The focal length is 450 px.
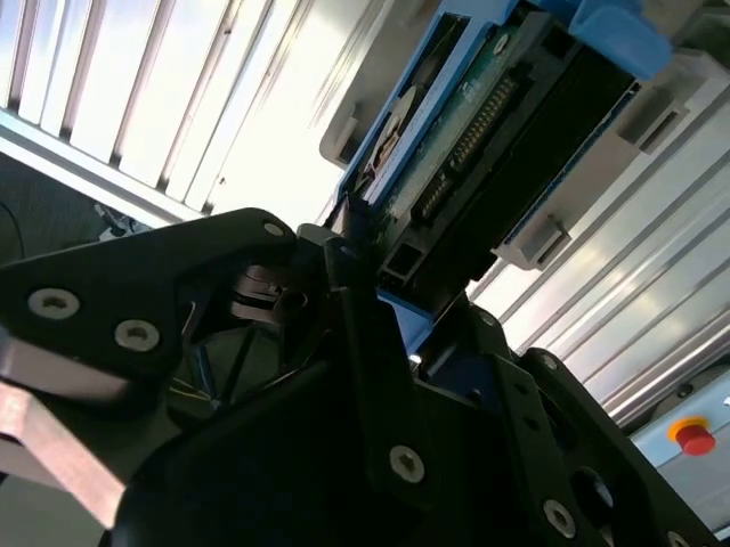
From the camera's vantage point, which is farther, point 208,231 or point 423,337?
point 423,337

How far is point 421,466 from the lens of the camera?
0.224 feet

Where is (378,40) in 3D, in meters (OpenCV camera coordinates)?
(0.010, -0.155, 0.302)

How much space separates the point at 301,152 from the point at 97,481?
0.314 metres

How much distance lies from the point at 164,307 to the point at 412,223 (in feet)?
0.209

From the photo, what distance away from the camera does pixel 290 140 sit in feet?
1.137

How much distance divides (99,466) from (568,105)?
109 millimetres

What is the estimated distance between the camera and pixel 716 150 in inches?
13.20

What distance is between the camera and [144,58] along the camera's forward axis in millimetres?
320

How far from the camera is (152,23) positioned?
0.308 m

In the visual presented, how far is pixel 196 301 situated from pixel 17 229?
1.610 meters

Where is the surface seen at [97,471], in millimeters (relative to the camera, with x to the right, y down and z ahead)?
(-37, 28, 61)

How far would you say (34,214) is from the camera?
1328mm

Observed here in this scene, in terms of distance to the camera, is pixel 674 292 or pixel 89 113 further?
pixel 674 292

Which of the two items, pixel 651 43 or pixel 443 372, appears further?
pixel 443 372

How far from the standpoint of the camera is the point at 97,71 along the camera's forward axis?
32.6 centimetres

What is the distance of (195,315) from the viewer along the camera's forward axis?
0.096 meters
